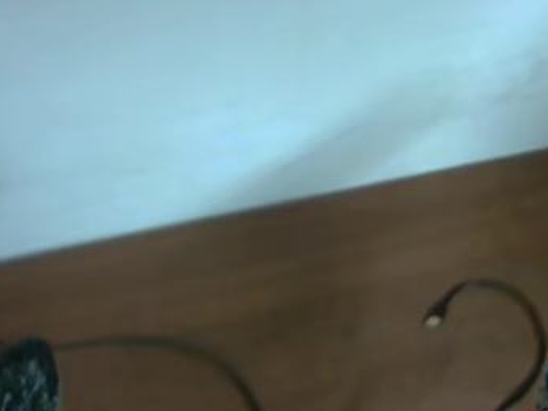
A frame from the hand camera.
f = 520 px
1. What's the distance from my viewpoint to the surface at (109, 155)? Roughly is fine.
60 centimeters.
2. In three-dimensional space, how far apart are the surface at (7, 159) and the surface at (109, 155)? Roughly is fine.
10 centimeters.
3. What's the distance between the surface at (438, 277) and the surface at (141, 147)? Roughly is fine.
40 centimeters.
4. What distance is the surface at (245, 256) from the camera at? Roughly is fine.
69 centimeters.
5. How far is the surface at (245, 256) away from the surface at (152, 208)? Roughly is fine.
13 centimeters.
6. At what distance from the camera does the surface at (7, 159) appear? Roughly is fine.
57 centimeters.
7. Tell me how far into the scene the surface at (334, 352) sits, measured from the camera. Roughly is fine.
61 centimeters.
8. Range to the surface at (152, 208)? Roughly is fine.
68 centimeters.
